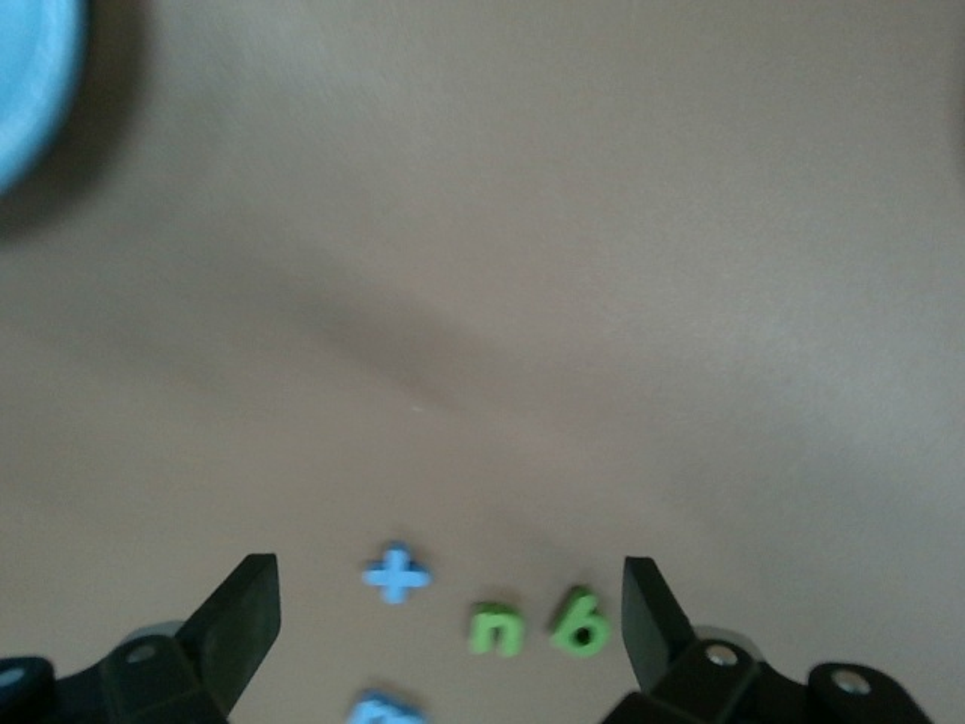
tool-frame up/down offset to the blue plate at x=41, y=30: 18.6 cm up
the blue plate lateral side vs the fingertips: left
tool tip to the blue plate along axis: 7.6 cm
